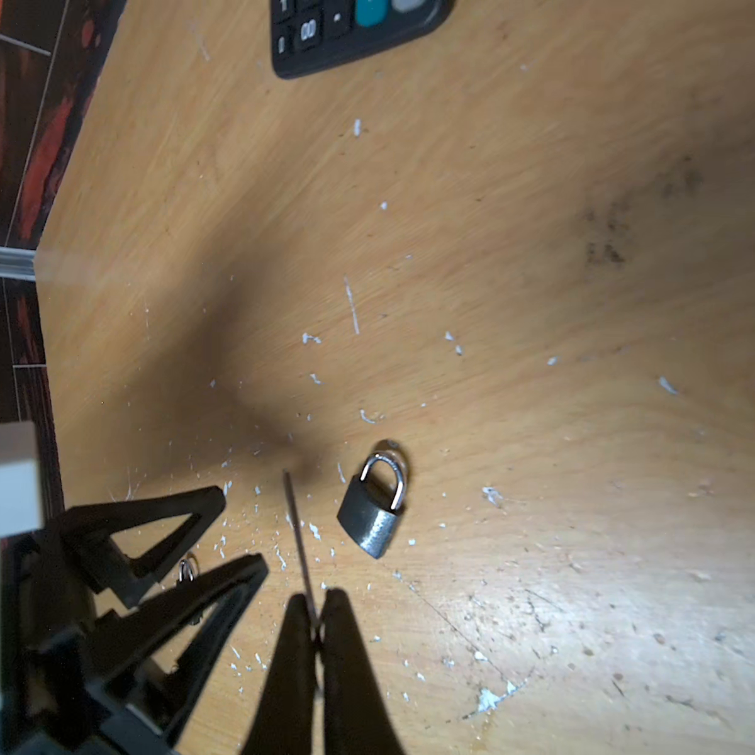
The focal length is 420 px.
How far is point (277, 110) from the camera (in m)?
0.269
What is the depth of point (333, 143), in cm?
23.6
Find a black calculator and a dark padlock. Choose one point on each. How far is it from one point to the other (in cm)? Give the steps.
Black calculator: pixel (321, 33), depth ≈ 21.8 cm
Dark padlock: pixel (372, 507), depth ≈ 21.6 cm
Gap in the image plane ≈ 23.1 cm
Depth gap = 21.8 - 21.6 = 0.2 cm
Distance = sqrt(gap in the image plane^2 + depth gap^2) = sqrt(23.1^2 + 0.2^2) = 23.1 cm
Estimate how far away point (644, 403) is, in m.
0.142
